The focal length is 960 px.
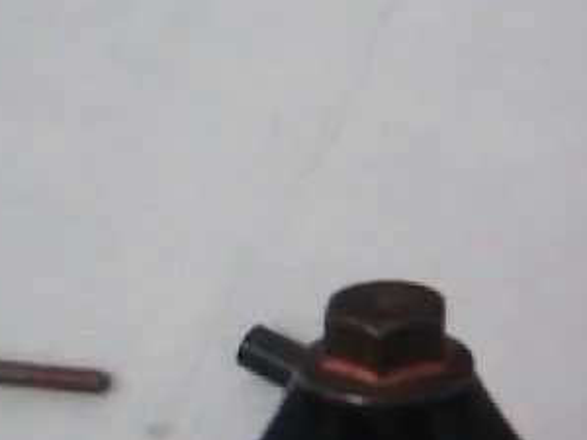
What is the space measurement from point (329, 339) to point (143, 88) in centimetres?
33.6

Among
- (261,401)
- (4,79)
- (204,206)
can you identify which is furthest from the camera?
(4,79)

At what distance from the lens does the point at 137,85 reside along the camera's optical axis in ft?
1.44

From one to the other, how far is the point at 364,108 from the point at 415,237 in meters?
0.06

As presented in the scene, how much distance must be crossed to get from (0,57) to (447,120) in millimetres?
216

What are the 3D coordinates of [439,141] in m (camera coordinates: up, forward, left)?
(0.032, 0.385, -0.059)

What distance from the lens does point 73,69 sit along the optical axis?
45.1cm

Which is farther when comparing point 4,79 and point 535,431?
point 4,79

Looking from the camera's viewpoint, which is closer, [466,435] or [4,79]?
[466,435]

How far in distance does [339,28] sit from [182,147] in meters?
0.09

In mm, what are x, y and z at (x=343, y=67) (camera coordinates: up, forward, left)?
(66, 412, -21)

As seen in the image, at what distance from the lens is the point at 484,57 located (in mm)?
394

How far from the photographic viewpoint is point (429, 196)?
0.38 metres

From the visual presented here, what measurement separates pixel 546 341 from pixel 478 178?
2.76 inches

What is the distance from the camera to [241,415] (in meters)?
0.36

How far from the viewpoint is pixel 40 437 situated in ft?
1.26

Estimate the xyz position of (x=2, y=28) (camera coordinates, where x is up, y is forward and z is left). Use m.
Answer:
(0.092, 0.471, 0.138)

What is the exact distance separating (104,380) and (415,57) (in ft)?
0.59

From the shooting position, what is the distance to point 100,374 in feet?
1.25

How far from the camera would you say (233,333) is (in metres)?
0.38

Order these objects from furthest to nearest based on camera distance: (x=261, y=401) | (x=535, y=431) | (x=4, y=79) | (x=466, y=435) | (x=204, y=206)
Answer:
(x=4, y=79) → (x=204, y=206) → (x=261, y=401) → (x=535, y=431) → (x=466, y=435)

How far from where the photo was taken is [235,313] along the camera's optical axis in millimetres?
382
